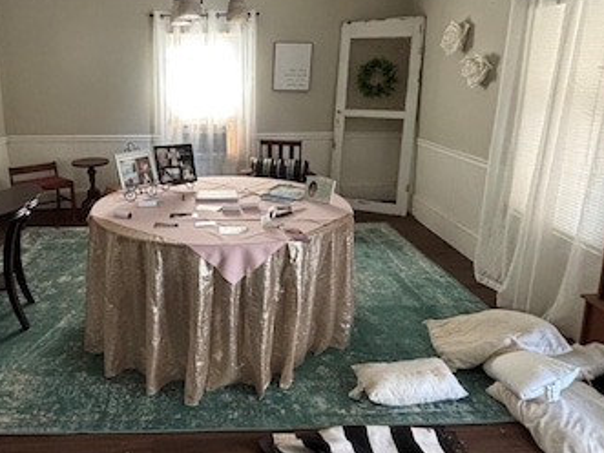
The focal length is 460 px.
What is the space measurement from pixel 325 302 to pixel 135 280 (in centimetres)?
101

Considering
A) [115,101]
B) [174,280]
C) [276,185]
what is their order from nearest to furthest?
[174,280] < [276,185] < [115,101]

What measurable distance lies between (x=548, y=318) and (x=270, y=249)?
6.09 ft

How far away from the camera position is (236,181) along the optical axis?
300cm

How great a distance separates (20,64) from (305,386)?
4.21 m

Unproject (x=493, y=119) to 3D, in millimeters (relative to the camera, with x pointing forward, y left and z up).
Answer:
(3643, -1376, 825)

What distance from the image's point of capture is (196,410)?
6.94 feet

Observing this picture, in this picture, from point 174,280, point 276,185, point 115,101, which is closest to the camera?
point 174,280

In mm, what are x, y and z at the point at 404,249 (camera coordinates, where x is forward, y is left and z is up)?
(4153, -813, -163)

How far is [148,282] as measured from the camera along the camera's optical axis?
1.97 meters

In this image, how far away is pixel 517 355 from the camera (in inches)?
96.6

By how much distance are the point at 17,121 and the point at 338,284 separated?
396 centimetres

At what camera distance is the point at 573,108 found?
278cm

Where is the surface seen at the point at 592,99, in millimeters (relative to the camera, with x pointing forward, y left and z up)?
(2670, -1492, 697)

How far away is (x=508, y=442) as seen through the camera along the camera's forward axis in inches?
86.1

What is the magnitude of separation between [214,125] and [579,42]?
315cm

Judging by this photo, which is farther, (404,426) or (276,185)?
(276,185)

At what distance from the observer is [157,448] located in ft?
6.25

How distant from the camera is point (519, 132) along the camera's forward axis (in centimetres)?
325

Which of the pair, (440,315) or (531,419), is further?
(440,315)

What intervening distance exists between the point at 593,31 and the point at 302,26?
2.74m

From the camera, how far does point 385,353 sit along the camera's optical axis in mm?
2672

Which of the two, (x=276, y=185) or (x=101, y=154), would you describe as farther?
(x=101, y=154)
